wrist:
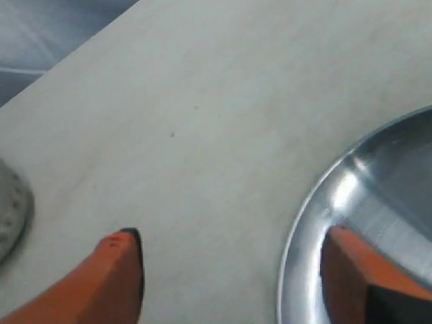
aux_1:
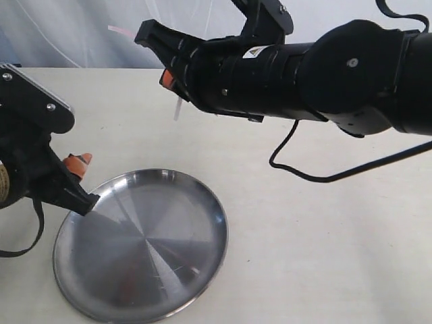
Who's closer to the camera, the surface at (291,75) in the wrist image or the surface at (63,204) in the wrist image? It's the surface at (291,75) in the wrist image.
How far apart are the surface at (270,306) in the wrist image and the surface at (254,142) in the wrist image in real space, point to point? Straight line: 13.0 centimetres.
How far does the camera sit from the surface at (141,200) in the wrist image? That's 37.9 centimetres.
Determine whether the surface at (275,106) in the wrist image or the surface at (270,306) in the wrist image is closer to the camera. Should be the surface at (270,306) in the wrist image.
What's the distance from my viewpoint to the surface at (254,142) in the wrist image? The surface at (254,142) in the wrist image sits about 34.9 centimetres away.
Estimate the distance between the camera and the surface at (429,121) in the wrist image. The depth is 27.4 centimetres.
